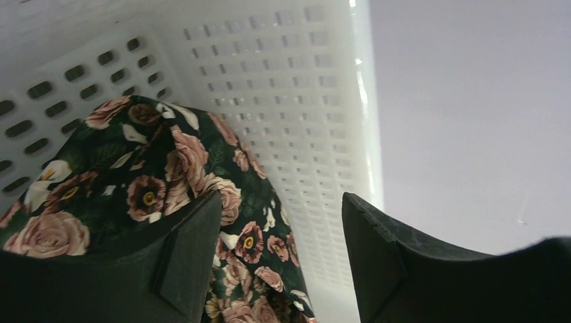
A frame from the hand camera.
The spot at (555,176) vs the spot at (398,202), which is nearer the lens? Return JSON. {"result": "spot at (555,176)"}
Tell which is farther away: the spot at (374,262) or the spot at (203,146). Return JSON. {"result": "spot at (203,146)"}
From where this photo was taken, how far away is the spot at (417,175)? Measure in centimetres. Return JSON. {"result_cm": 20.4}
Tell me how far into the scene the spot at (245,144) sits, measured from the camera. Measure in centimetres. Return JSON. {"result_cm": 18.5}
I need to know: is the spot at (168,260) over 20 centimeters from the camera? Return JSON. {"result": false}
